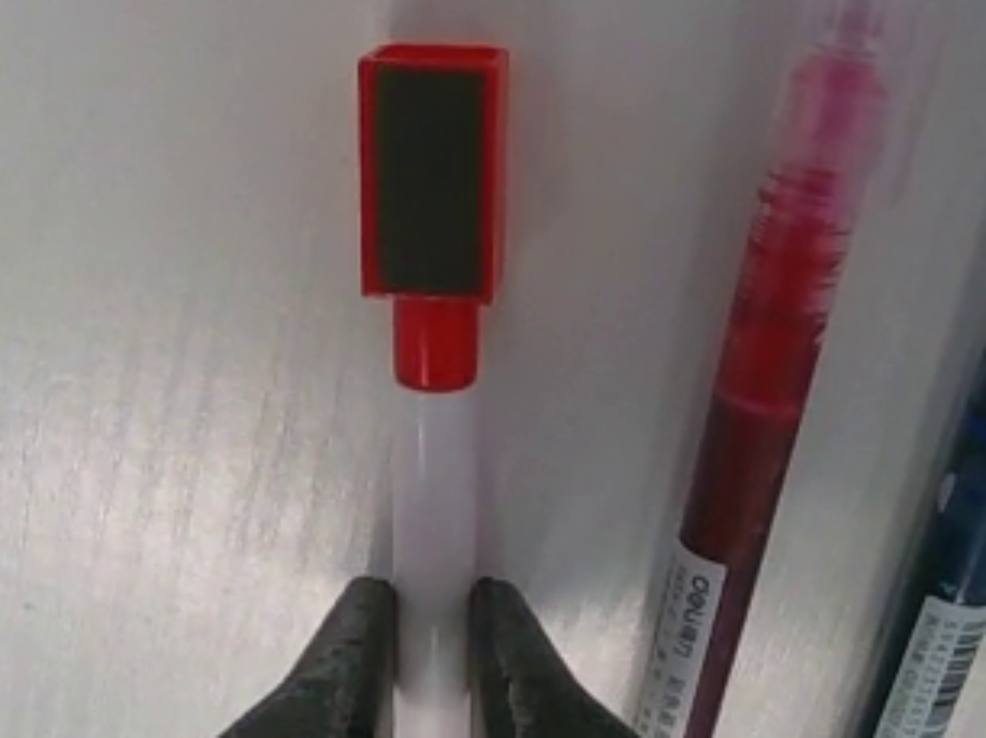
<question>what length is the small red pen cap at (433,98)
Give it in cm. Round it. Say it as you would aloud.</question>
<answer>four centimetres</answer>
